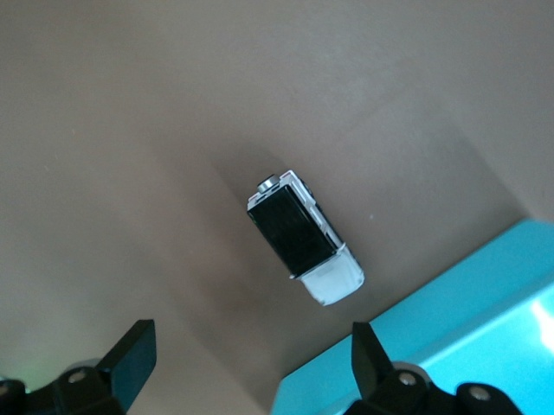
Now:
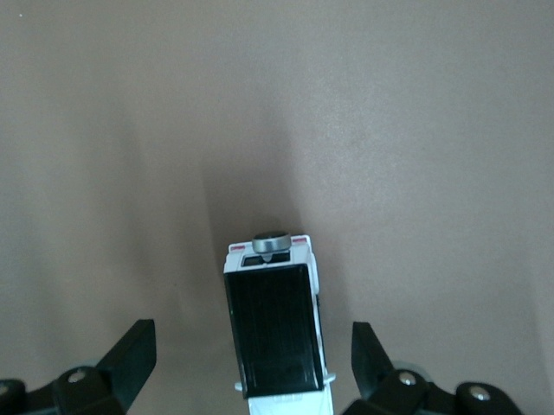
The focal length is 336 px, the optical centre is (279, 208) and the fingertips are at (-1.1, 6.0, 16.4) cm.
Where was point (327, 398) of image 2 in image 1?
[348, 259]
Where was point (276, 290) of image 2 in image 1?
[279, 207]
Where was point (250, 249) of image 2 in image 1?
[259, 194]
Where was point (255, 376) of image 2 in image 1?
[294, 262]
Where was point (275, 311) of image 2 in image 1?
[285, 219]
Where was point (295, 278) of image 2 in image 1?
[286, 195]
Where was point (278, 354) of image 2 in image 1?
[299, 243]
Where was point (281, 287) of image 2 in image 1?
[280, 203]
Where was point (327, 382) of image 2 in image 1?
[341, 249]
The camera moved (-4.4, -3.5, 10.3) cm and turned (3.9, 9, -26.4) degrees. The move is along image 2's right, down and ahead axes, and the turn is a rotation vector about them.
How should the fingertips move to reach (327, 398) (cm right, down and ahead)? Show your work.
Same point in image 1: (348, 259)
Lens distortion: small
With the camera's turn undone = (348, 259) rotated by (-3.9, -9, 26.4) degrees = (262, 295)
Shift in y = 295 − 398 = -103 px
Pixels from centre = 295 − 208 = 87 px
Depth = (focal length × move down − pixels from centre × move ahead) ÷ shift = (336 × (-3.5) − 87 × 10.3) ÷ (-103) = (-1176 − 896.1) ÷ (-103) = -2072.1 ÷ (-103) = 20.1 cm
Right of the camera = (x − centre x) × depth ÷ focal length = (327 − 279) × 20.1 ÷ 336 = 2.9 cm
Down from the camera = (y − centre y) × depth ÷ focal length = (398 − 208) × 20.1 ÷ 336 = 11.4 cm
From the fingertips = (right, down, depth) − fingertips = (2.9, 11.4, 20.1) − (-1.1, 6.0, 16.4) = (4.0, 5.4, 3.7) cm
Between the fingers? no
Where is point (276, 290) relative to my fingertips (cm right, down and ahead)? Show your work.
Same point in image 1: (279, 207)
Lens distortion: small
With the camera's turn undone = (279, 207) rotated by (-3.9, -9, 26.4) degrees = (223, 217)
Shift in y = 217 − 290 = -73 px
Pixels from centre = 217 − 208 = 9 px
Depth = (focal length × move down − pixels from centre × move ahead) ÷ shift = (336 × (-3.5) − 9 × 10.3) ÷ (-73) = (-1176 − 92.7) ÷ (-73) = -1268.7 ÷ (-73) = 17.4 cm
Right of the camera = (x − centre x) × depth ÷ focal length = (276 − 279) × 17.4 ÷ 336 = -0.2 cm
Down from the camera = (y − centre y) × depth ÷ focal length = (290 − 208) × 17.4 ÷ 336 = 4.2 cm
From the fingertips = (right, down, depth) − fingertips = (-0.2, 4.2, 17.4) − (-1.1, 6.0, 16.4) = (0.9, -1.8, 1.0) cm
Between the fingers? maybe
